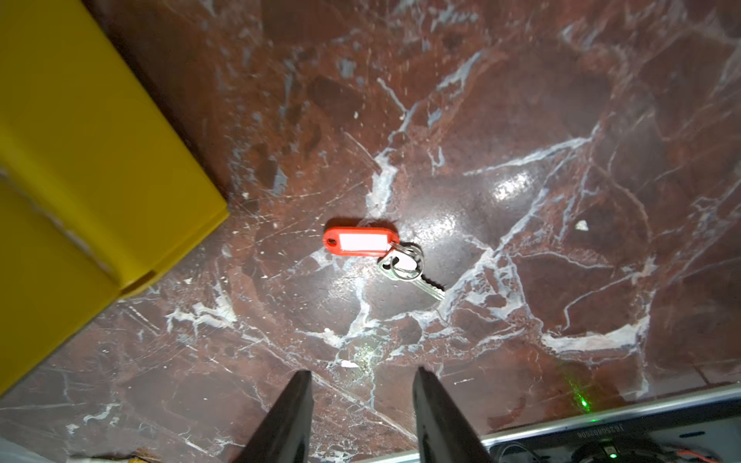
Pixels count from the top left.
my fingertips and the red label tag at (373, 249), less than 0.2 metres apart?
Yep.
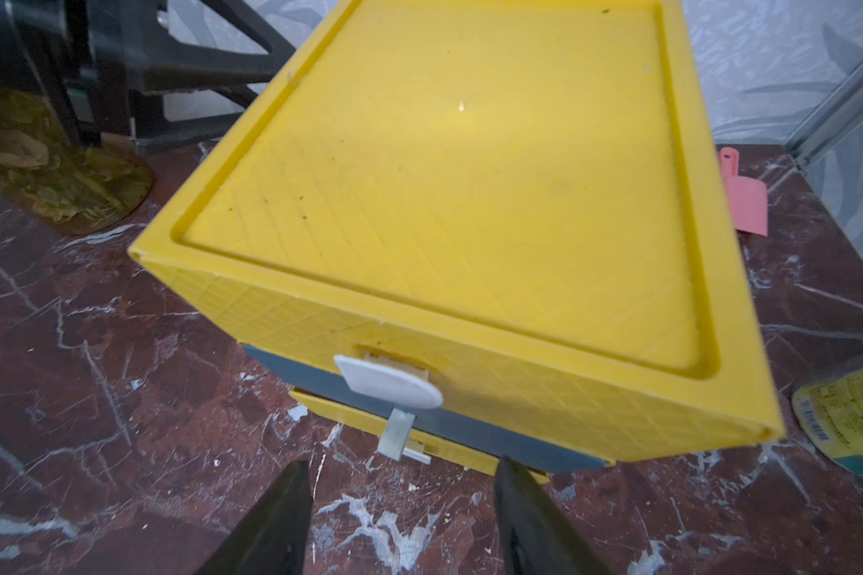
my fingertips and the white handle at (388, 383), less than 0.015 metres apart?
Nope.
